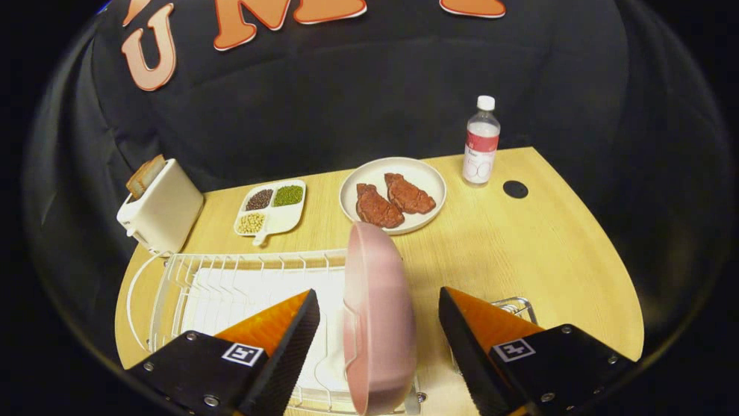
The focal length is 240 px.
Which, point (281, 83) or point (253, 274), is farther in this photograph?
point (281, 83)

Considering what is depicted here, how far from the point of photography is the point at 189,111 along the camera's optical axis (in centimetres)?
48.0

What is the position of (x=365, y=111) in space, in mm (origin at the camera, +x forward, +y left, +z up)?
(510, 10, 247)

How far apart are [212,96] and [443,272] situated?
0.67m

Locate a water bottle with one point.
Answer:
(481,141)

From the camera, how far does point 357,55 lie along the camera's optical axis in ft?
1.32

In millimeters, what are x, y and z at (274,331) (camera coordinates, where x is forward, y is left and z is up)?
(95, 45, -67)

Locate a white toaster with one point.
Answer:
[160, 213]

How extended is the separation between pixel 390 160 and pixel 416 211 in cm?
16.1

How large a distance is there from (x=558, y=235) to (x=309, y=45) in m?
0.62

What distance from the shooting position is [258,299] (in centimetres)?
32.9

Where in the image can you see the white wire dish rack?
[219,281]

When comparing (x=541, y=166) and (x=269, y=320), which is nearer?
(x=269, y=320)

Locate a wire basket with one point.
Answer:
(516, 305)

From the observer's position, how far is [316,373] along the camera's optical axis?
0.800 ft

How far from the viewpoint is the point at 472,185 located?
0.45 m

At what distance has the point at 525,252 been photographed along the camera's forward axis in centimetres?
32.3

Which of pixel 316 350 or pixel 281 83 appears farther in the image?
pixel 281 83

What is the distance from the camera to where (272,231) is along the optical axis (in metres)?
0.43

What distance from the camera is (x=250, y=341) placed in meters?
0.08

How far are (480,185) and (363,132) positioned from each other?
30.0cm

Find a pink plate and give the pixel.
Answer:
(376, 314)
